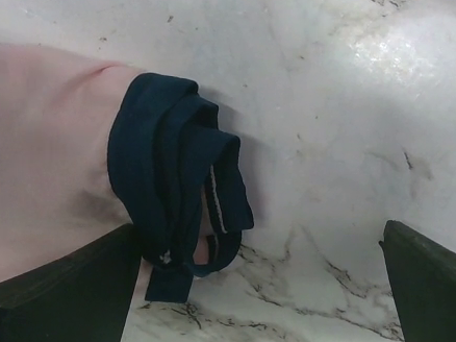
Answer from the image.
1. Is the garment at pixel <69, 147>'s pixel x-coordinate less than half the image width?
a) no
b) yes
b
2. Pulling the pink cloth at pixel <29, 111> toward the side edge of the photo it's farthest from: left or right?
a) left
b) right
b
